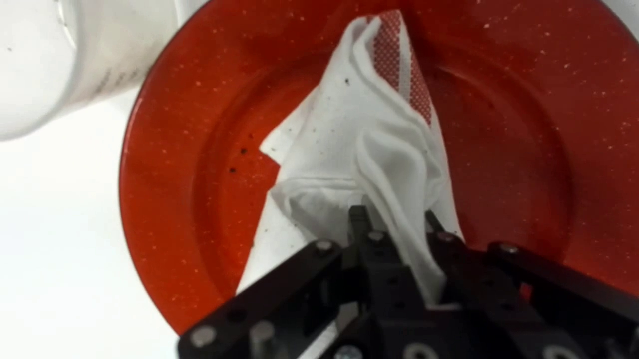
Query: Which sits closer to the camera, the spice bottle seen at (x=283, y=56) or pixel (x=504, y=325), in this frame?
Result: I can't see the spice bottle here.
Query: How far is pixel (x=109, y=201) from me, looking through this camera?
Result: about 22.1 cm
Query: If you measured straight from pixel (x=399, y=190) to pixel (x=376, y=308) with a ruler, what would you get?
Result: about 6.5 cm
